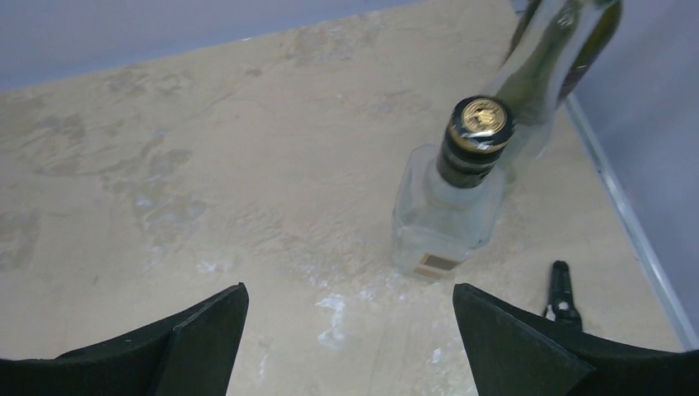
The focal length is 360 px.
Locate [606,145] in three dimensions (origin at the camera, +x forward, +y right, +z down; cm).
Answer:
(48.0, 34.0, -7.7)

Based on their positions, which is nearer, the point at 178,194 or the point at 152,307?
the point at 152,307

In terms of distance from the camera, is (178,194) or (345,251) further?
(178,194)

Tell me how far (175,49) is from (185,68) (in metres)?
0.039

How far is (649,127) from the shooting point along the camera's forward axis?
0.413 meters

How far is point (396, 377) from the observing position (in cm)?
37.6

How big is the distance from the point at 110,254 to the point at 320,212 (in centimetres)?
26.9

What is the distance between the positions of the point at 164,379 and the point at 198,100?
51.1 centimetres

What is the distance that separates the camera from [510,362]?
0.096 m

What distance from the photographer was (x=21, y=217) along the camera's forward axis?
471mm

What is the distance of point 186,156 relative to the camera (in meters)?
0.487

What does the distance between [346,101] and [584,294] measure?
37.6cm

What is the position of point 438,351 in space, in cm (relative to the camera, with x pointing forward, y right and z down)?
(38.2, 8.9, 16.0)

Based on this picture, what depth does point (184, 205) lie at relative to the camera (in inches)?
18.16

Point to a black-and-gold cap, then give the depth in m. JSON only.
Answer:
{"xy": [478, 132], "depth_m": 0.156}

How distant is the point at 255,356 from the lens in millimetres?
393

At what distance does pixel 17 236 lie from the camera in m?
0.462

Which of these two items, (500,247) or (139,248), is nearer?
(500,247)
